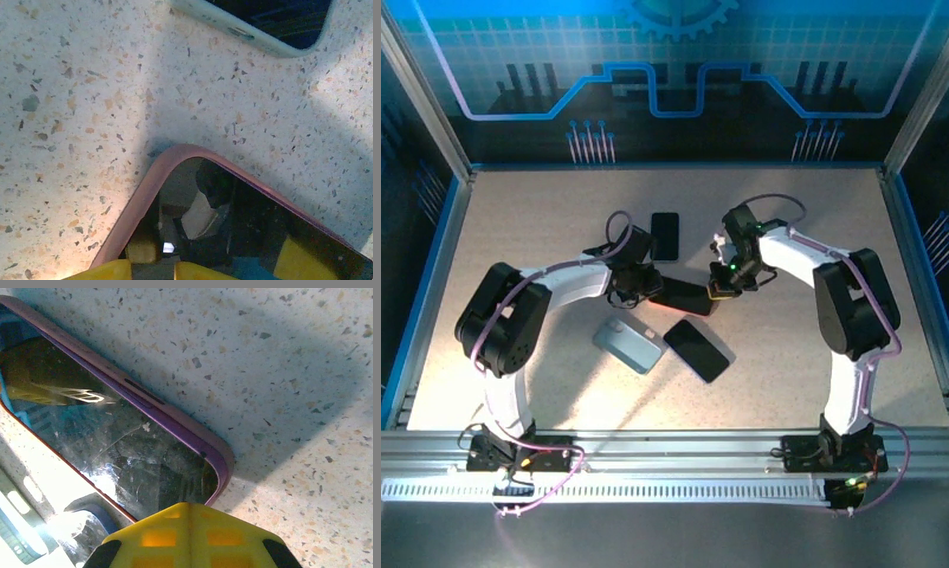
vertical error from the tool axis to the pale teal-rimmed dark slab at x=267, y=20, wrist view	up by 2.9 inches
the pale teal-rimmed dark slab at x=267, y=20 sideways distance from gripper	right by 1.5 inches
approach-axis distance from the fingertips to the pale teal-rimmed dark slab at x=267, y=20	1.8 inches
